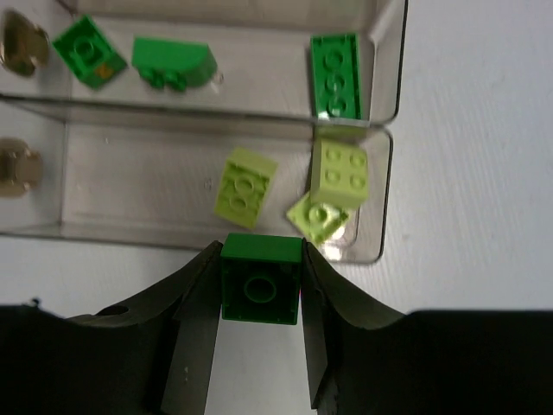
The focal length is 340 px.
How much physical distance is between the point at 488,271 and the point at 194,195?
0.22 meters

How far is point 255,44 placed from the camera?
243 millimetres

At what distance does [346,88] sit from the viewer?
0.767ft

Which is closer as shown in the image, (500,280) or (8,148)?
(8,148)

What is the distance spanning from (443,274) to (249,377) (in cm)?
16.5

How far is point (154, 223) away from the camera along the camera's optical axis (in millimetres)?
251

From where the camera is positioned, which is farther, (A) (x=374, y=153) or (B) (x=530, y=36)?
(B) (x=530, y=36)

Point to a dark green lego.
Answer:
[261, 290]

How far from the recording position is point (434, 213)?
247 millimetres

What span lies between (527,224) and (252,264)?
0.23 metres

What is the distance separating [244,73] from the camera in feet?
0.80

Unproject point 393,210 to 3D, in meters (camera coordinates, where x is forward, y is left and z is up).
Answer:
(0.248, -0.086, 0.002)

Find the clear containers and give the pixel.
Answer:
(384,186)

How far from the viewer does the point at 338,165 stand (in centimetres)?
21.0

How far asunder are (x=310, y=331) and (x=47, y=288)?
0.24 meters

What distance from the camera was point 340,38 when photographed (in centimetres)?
23.2

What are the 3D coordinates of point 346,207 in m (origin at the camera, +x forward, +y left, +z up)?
(0.217, -0.045, 0.004)

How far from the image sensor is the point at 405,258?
249 mm
